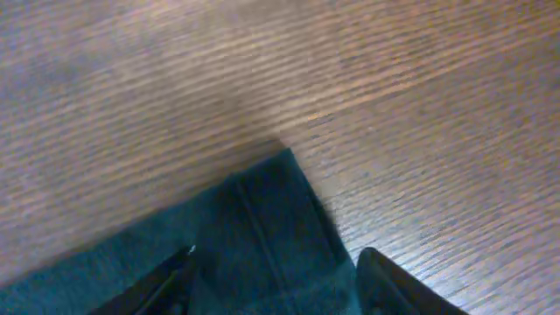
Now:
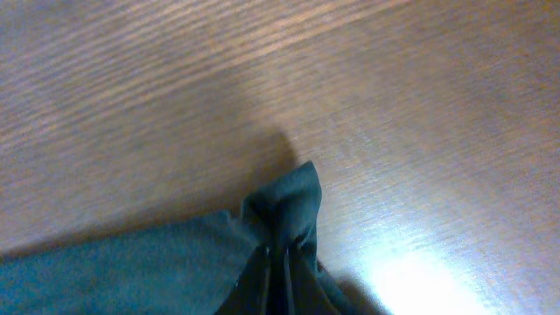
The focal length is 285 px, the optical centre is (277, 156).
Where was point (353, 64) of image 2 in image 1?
[364, 143]
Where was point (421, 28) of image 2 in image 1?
[424, 111]
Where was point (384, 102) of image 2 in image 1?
[394, 180]
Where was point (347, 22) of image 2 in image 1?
[357, 103]
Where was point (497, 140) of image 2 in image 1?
[498, 216]
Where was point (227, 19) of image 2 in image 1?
[241, 97]
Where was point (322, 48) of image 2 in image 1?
[334, 127]
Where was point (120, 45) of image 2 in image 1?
[125, 119]
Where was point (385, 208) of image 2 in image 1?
hidden
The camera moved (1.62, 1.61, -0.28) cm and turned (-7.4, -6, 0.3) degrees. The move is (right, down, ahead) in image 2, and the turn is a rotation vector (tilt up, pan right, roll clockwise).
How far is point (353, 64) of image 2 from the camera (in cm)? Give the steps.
In image 1: (364, 143)
Lens distortion: small
Corrected for the turn = (364, 143) rotated by (7.4, 6, -0.3) degrees = (399, 104)
Disparity in x = 399 − 353 = 46 px
Pixels from centre = 399 − 277 = 122 px
Depth = (focal length × move right − pixels from centre × move ahead) / disparity = (285 × 1.62 − 122 × (-0.28)) / 46 = (461.7 − (-34.16)) / 46 = 495.86 / 46 = 10.8 cm
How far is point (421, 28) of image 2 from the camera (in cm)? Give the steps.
In image 1: (424, 111)
Lens distortion: small
Corrected for the turn = (424, 111) rotated by (7.4, 6, -0.3) degrees = (469, 67)
Disparity in x = 469 − 421 = 48 px
Pixels from centre = 469 − 277 = 192 px
Depth = (focal length × move right − pixels from centre × move ahead) / disparity = (285 × 1.62 − 192 × (-0.28)) / 48 = (461.7 − (-53.76)) / 48 = 515.46 / 48 = 10.7 cm
